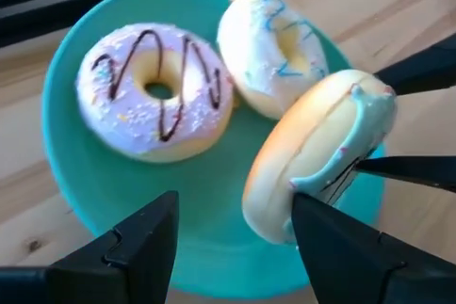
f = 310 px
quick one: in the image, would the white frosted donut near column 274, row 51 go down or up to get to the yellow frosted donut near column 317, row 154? Down
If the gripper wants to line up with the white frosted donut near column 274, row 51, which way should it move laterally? Right
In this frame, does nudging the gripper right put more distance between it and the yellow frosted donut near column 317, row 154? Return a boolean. False
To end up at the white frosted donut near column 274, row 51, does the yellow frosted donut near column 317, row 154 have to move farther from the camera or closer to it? Farther
